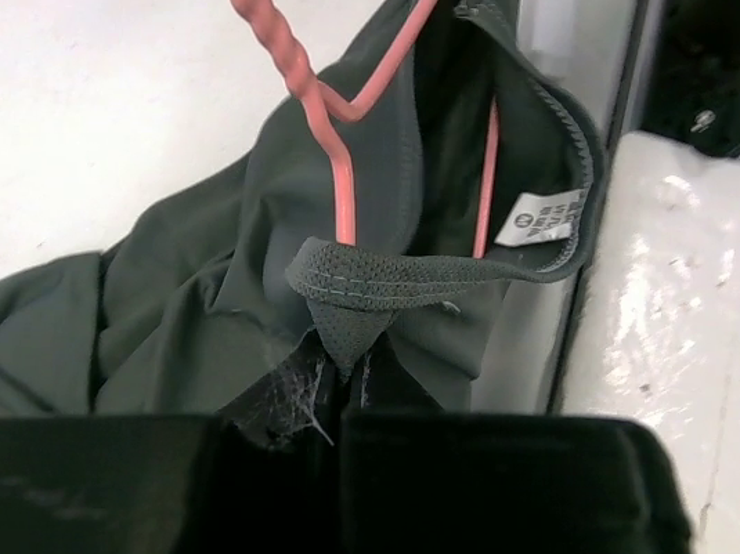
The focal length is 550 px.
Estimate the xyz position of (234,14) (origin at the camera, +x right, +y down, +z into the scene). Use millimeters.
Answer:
(-102, -198, 404)

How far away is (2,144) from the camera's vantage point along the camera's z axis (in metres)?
0.364

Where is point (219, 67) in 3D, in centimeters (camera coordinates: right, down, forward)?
(-10.8, -15.1, 38.8)

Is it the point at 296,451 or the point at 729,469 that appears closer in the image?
the point at 296,451

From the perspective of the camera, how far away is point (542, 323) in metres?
0.328

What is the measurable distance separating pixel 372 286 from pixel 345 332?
11mm

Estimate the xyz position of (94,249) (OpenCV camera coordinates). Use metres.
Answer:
(-0.173, -0.017, 0.340)

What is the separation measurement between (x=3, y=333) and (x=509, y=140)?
0.286m

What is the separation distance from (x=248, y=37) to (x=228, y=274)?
19.9 centimetres

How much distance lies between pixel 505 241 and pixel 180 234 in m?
0.202

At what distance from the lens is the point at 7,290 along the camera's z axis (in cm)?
30.7

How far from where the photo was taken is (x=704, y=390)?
313mm

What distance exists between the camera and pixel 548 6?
387 millimetres

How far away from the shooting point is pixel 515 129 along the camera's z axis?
8.36 inches

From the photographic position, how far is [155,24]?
399mm

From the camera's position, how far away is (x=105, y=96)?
1.241ft

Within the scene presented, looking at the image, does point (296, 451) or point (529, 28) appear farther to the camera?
point (529, 28)

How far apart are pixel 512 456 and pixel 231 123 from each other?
373 millimetres

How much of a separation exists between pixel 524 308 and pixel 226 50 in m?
0.278

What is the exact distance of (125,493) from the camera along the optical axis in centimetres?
3.2

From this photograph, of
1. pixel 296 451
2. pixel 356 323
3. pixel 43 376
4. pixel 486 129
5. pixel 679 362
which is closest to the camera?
pixel 296 451

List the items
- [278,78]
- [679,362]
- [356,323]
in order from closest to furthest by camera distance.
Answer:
[356,323] → [679,362] → [278,78]

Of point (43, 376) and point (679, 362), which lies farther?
point (679, 362)
